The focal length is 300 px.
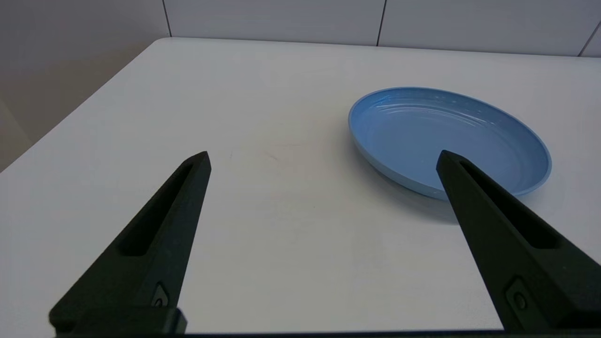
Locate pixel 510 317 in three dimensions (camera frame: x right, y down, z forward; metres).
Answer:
(0.054, 0.038, 0.080)

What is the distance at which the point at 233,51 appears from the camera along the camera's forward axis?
21.45 inches

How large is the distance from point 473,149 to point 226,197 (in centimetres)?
26.7

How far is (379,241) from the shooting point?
24.2 centimetres

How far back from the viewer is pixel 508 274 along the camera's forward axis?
8.0 centimetres

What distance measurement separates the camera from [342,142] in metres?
0.342

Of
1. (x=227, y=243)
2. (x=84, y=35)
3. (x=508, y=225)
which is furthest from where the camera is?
(x=84, y=35)

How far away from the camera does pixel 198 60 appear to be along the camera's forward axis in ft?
1.667

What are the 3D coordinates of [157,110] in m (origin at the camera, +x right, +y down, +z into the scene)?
(-0.186, -0.079, 0.381)

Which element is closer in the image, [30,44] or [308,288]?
[308,288]

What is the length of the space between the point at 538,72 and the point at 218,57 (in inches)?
22.39

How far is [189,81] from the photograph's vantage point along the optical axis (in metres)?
0.447

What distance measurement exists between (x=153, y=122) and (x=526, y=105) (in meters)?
0.507

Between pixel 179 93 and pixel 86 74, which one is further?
pixel 86 74

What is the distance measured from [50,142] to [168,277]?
347 millimetres

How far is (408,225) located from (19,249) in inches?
11.87

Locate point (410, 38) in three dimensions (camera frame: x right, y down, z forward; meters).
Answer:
(0.205, -0.263, 0.589)

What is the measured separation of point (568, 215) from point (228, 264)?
300mm

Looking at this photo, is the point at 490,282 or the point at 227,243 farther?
the point at 227,243

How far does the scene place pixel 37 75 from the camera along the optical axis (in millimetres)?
625

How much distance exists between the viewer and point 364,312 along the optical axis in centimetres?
19.8

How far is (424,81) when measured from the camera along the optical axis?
479mm

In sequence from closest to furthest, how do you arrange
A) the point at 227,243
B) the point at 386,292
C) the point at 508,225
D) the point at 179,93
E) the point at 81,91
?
the point at 508,225, the point at 386,292, the point at 227,243, the point at 179,93, the point at 81,91
